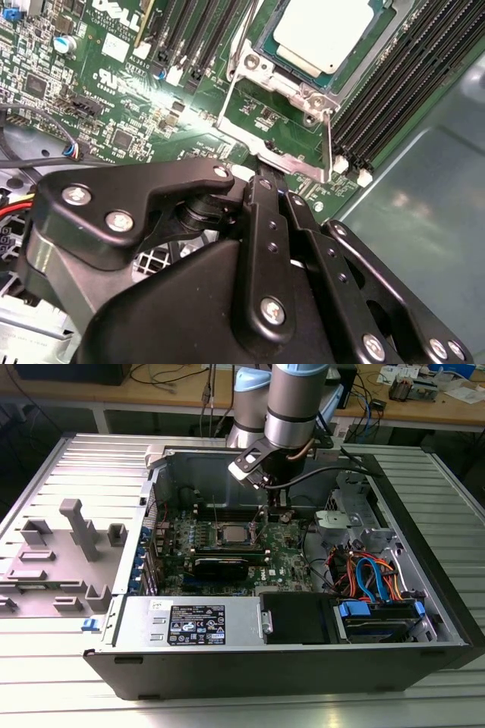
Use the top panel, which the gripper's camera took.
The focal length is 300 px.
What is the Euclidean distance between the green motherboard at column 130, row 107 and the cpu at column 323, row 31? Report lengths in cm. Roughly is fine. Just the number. 12
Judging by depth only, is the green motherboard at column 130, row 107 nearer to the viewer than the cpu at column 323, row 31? Nope
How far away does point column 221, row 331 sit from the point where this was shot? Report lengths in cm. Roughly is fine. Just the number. 6
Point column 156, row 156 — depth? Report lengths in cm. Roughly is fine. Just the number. 21
